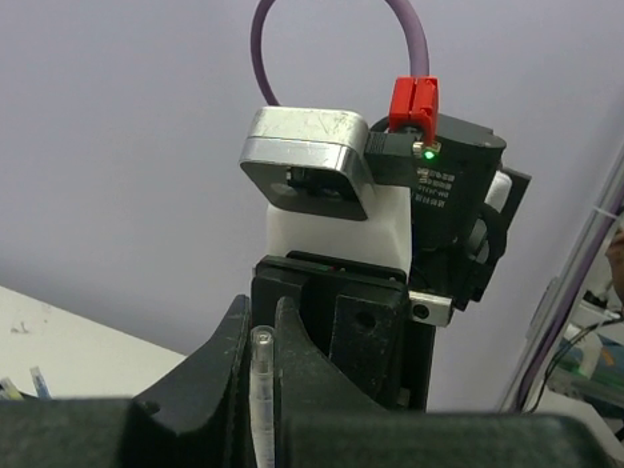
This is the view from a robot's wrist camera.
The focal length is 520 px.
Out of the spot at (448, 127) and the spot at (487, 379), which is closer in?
the spot at (448, 127)
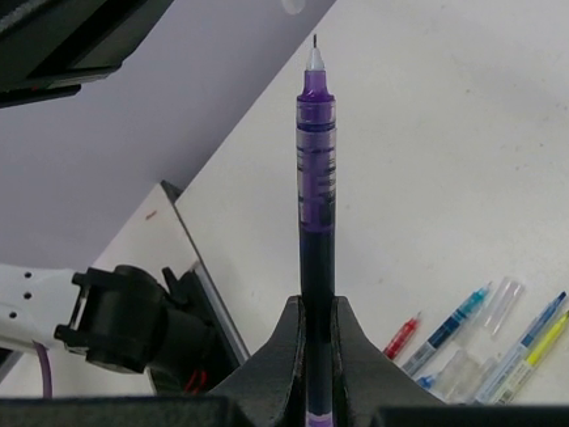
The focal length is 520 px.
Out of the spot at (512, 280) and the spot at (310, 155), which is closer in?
the spot at (310, 155)
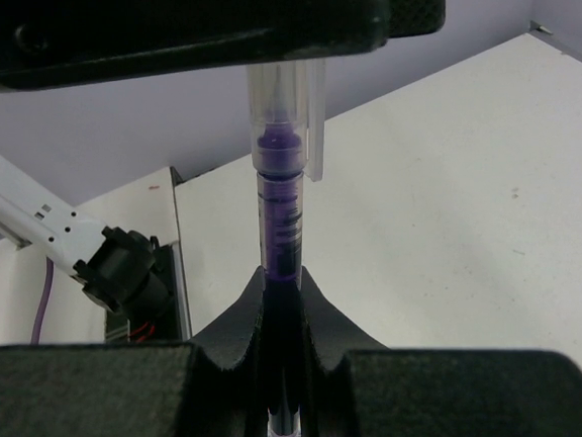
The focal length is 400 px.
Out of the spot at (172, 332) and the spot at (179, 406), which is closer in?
the spot at (179, 406)
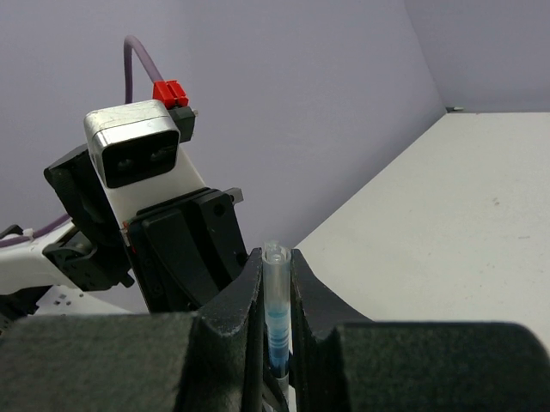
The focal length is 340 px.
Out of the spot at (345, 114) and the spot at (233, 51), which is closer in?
the spot at (233, 51)
